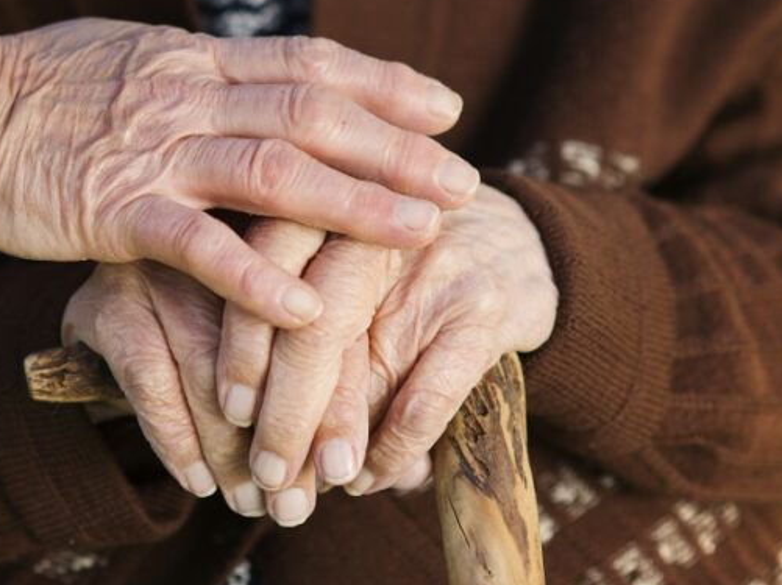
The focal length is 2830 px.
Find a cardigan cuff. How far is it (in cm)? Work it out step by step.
Pixel: (600, 319)
Opposite edges: (581, 191), (615, 456)
Size in the image = √((615 − 581)² + (456 − 191)²) = 267 px
Real size ≈ 9.0 cm
Depth = focal length × real size ÷ size in the image = 2830 × 9.0 ÷ 267 = 95.4 cm
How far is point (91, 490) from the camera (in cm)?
94.5
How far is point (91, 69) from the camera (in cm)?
90.3
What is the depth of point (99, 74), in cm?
90.1
